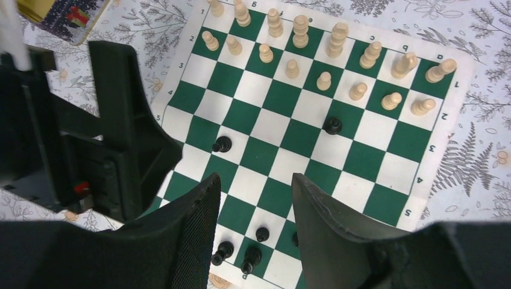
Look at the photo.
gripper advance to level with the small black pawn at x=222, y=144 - 114 millimetres
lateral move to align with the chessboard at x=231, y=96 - left 31 millimetres
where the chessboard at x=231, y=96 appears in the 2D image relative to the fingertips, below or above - above
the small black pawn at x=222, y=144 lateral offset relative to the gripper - left 40 millimetres
